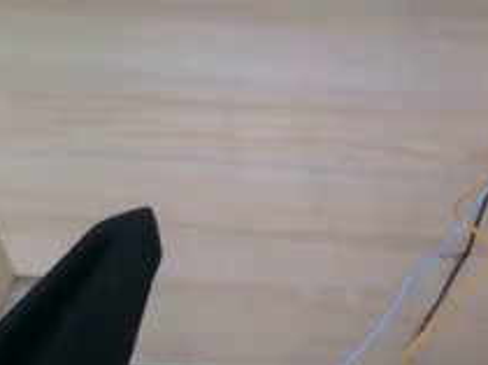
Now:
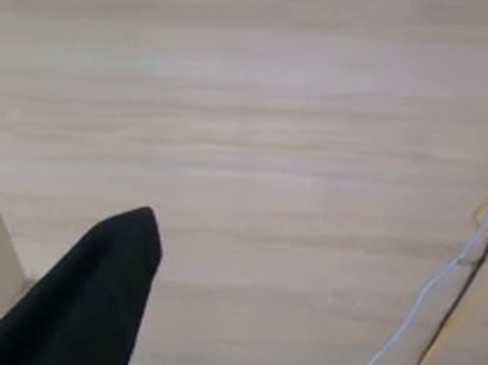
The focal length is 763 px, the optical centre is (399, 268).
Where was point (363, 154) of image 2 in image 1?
[345, 147]
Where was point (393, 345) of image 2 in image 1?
[375, 338]
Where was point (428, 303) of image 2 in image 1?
[413, 296]
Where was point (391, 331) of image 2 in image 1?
[377, 325]
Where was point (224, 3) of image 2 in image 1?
out of view
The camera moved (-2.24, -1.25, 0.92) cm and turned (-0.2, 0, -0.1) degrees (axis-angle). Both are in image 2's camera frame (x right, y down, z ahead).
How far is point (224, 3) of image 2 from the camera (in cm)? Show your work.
In image 1: out of view, so can't triangulate
Depth ≈ 76.7 cm
